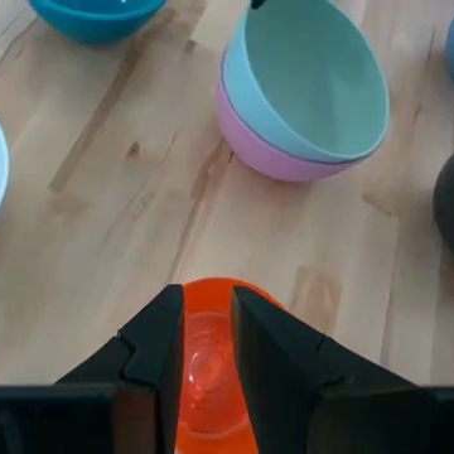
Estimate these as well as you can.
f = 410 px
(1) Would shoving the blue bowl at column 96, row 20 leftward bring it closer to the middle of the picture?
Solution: no
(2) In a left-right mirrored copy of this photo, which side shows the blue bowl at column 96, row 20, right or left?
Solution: right
